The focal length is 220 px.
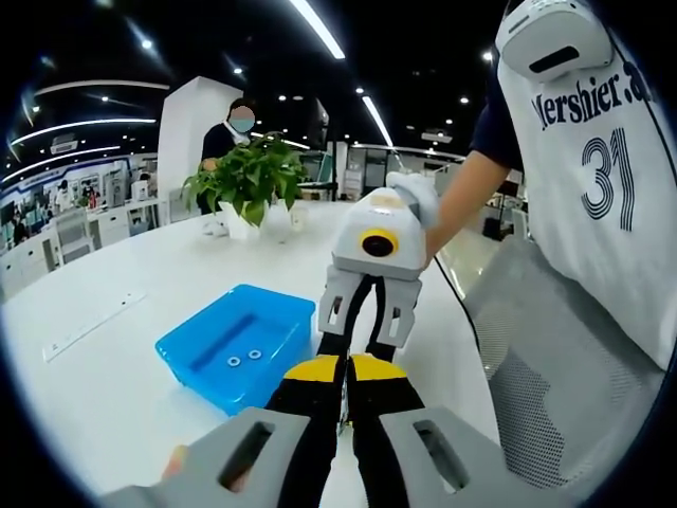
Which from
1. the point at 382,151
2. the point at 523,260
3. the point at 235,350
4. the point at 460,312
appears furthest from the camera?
the point at 382,151

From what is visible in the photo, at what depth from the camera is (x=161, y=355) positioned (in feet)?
0.493

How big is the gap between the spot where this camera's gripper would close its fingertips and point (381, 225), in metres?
0.096

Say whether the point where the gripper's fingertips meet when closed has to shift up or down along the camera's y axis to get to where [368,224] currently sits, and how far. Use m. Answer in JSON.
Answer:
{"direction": "up", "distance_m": 0.081}

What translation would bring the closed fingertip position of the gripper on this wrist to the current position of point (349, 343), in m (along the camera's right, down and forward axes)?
(0.004, 0.016, 0.062)

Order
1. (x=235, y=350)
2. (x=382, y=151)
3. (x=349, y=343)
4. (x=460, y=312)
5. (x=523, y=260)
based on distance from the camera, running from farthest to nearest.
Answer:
(x=382, y=151), (x=460, y=312), (x=523, y=260), (x=235, y=350), (x=349, y=343)

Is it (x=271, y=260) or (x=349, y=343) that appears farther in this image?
(x=271, y=260)

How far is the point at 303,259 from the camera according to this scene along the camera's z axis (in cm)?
56.3

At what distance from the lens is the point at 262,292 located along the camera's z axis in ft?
0.968

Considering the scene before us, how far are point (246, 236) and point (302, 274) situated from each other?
32.2 cm

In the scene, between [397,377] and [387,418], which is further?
[397,377]

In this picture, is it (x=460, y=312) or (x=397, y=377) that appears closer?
(x=397, y=377)

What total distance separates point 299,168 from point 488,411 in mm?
726

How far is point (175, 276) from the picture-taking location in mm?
403

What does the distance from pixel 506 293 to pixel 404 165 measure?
583.5 cm

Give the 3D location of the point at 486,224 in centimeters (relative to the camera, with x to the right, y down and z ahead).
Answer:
(329.3, -68.8, 425.0)

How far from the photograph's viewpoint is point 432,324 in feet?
1.059

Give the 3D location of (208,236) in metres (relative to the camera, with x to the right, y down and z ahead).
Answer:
(-0.486, -0.069, 0.718)

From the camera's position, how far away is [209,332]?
0.236m

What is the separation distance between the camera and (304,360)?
0.248 m

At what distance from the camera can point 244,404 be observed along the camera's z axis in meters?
0.139

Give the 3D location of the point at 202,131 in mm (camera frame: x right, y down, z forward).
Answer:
(-2007, -1792, 2408)

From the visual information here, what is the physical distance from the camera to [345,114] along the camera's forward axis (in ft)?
13.874

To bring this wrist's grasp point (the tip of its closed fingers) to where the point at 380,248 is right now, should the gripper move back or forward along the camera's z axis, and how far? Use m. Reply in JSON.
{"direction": "forward", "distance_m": 0.054}

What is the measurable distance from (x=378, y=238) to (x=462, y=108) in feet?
15.542

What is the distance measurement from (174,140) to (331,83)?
2671 millimetres

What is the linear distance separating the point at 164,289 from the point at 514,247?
2.195ft
